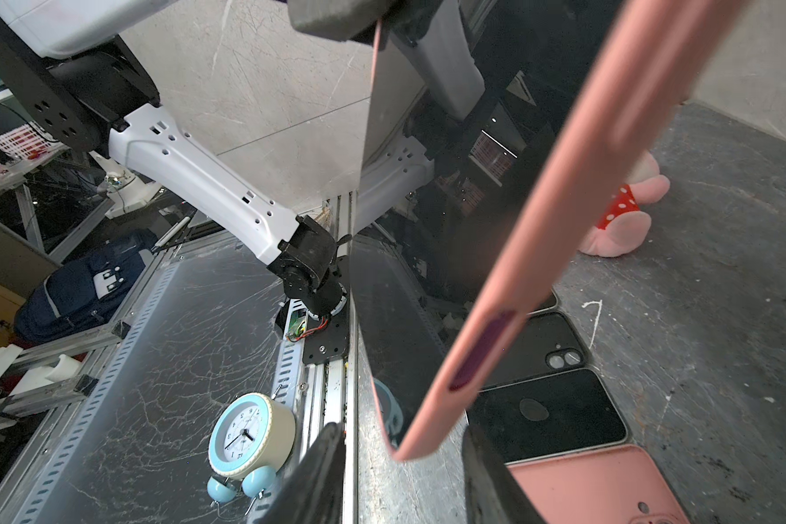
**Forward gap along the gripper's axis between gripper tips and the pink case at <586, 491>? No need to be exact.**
Approx. 9cm.

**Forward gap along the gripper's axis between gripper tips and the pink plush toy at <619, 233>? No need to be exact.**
Approx. 29cm.

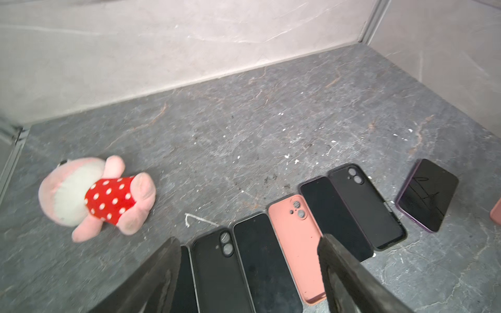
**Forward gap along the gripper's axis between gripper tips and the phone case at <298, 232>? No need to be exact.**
Approx. 16cm.

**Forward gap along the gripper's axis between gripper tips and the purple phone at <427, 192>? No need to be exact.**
Approx. 22cm.

